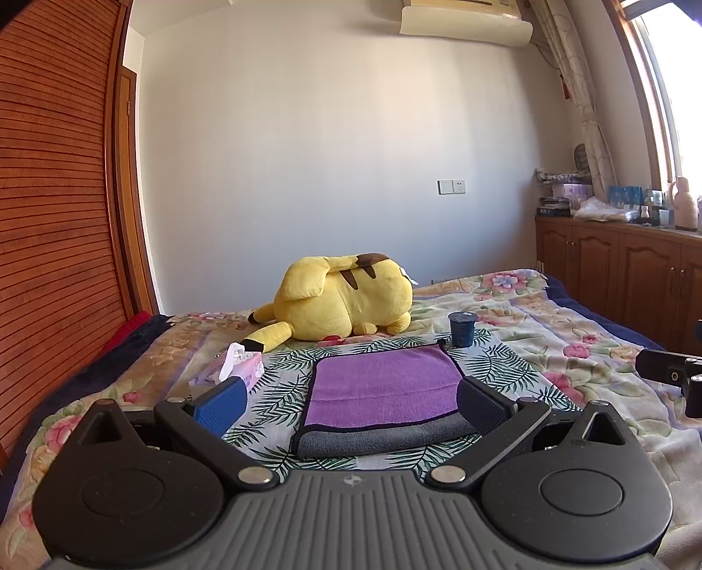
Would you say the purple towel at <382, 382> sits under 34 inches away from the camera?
Yes
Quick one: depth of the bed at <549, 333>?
Looks like 28.3 inches.
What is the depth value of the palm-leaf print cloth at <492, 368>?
22.6 inches.
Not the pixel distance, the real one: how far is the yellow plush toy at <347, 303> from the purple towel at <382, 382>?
Roughly 12.6 inches in a straight line.
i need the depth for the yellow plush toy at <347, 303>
The camera is 33.6 inches from the yellow plush toy at <347, 303>.
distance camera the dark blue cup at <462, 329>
26.4 inches.
